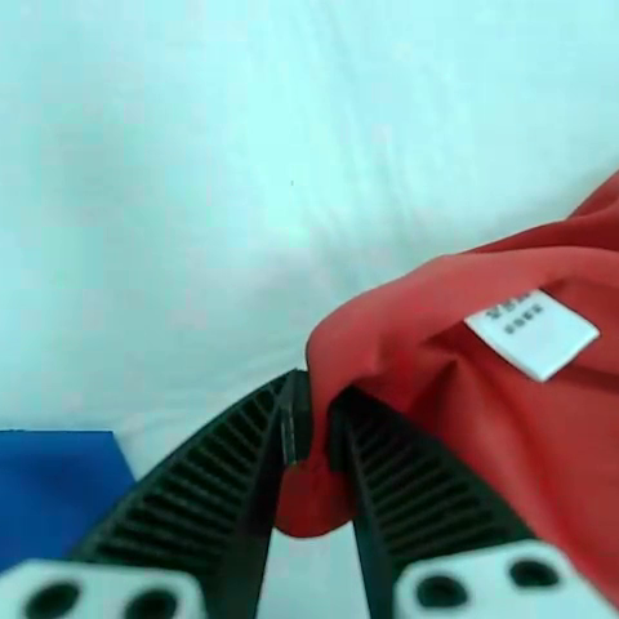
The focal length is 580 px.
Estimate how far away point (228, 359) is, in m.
0.176
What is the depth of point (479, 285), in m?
0.134
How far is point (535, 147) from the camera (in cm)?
14.4
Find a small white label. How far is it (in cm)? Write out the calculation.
Location: (530, 334)
Opposite edges: (507, 359), (554, 298)
Span in pixels = sqrt((554 - 507)^2 + (359 - 298)^2) = 77 px
Real span: about 1.8 cm
Depth = focal length * real span / span in pixels = 580 * 1.8 / 77 = 13.6 cm
